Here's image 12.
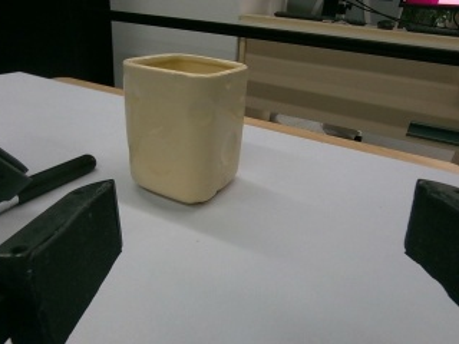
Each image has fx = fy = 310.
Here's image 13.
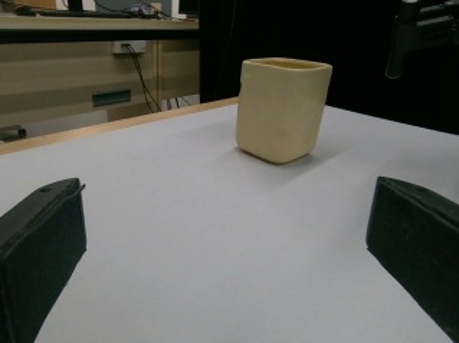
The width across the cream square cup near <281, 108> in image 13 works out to 9.4 centimeters.
